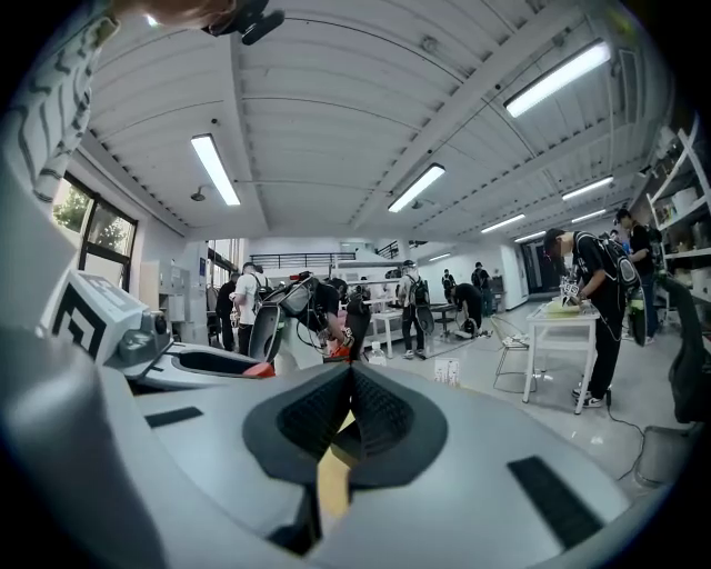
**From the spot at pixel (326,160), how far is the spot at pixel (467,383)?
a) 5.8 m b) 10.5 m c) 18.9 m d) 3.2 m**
d) 3.2 m

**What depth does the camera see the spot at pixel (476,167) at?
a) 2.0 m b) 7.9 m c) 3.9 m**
a) 2.0 m

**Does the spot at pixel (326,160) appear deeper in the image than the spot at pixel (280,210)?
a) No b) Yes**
a) No

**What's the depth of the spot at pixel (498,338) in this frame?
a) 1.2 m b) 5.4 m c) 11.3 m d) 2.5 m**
d) 2.5 m

